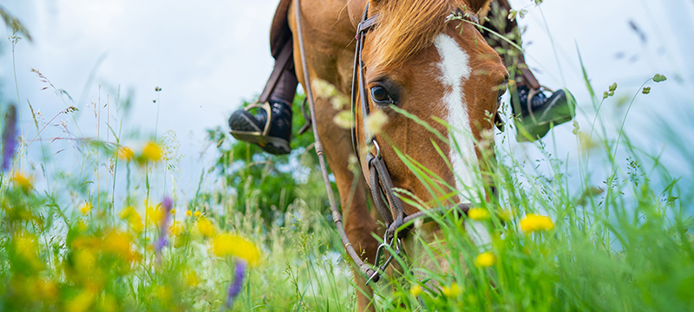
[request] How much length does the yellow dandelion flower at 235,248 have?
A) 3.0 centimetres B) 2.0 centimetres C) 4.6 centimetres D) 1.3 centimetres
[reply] C) 4.6 centimetres
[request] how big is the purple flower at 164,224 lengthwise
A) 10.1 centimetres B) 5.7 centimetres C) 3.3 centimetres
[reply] B) 5.7 centimetres
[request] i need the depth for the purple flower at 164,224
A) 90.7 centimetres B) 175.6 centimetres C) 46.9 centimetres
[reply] C) 46.9 centimetres
